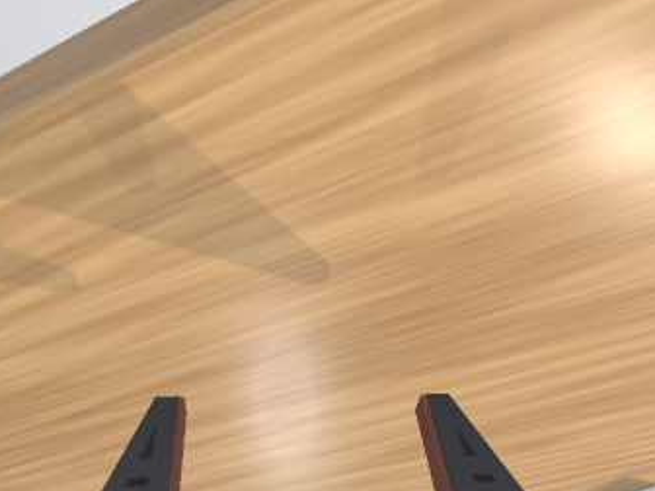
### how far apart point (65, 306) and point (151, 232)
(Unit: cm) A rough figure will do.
3cm

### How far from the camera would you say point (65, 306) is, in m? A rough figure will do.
0.12m

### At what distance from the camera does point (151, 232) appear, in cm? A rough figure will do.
10cm

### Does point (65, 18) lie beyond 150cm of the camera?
no

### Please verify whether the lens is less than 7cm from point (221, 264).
no

